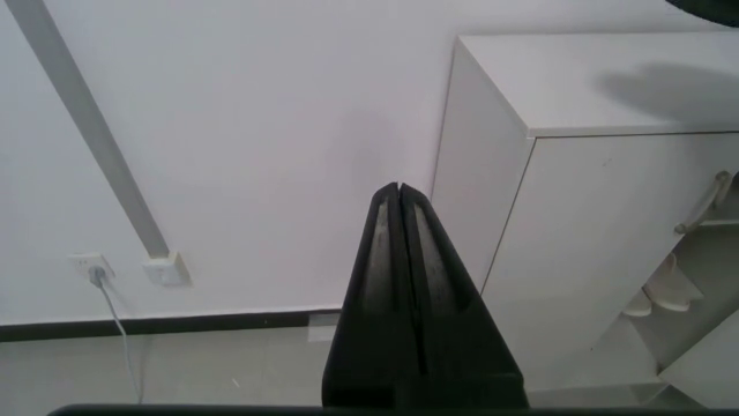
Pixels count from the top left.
measured depth of pixel <484, 259> ... 18.7 inches.
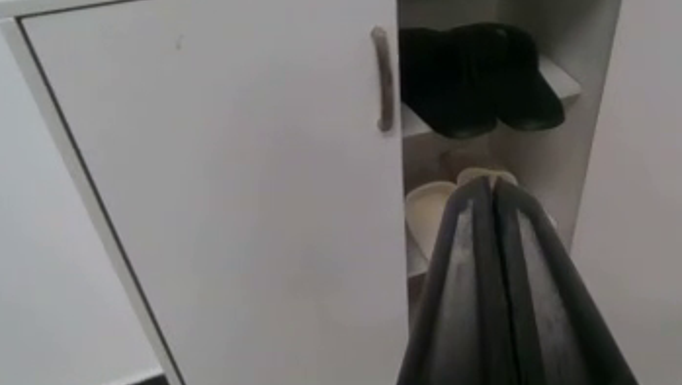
measured depth of pixel <55, 65> ... 16.7 inches.
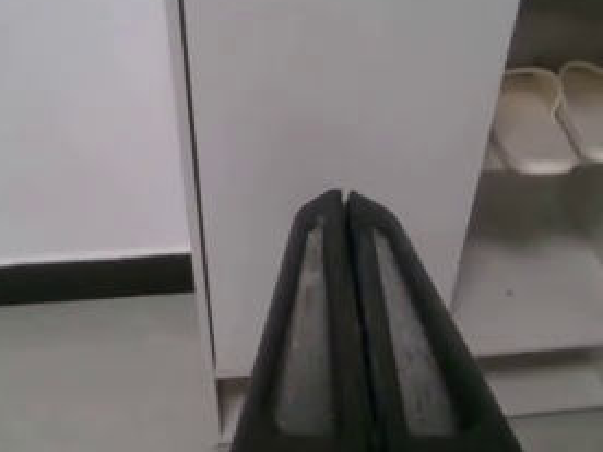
measured depth of pixel <134, 88> ... 32.5 inches.
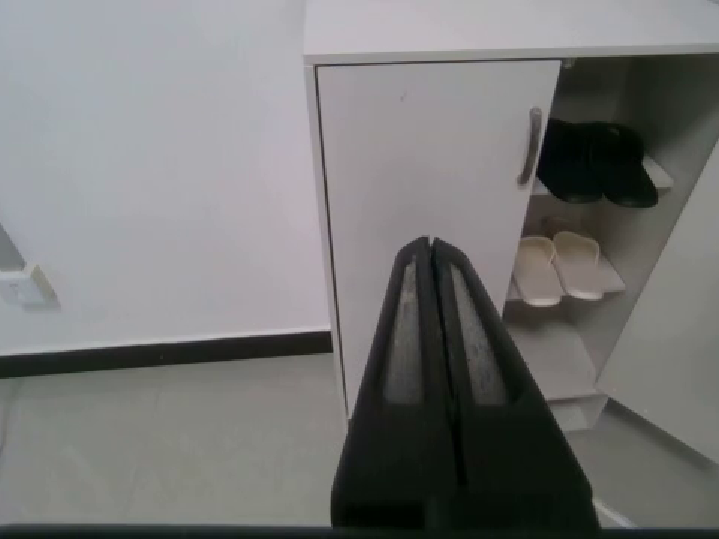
measured depth of pixel <204, 150> ... 31.9 inches.
